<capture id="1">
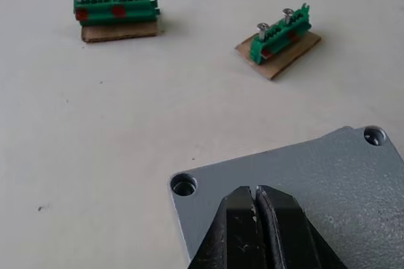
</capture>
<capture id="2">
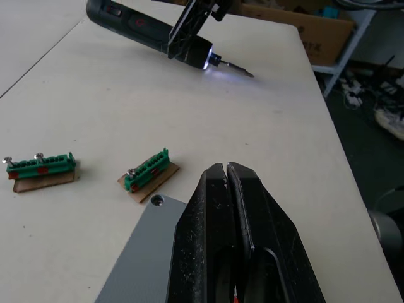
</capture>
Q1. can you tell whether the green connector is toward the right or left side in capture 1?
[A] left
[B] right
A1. B

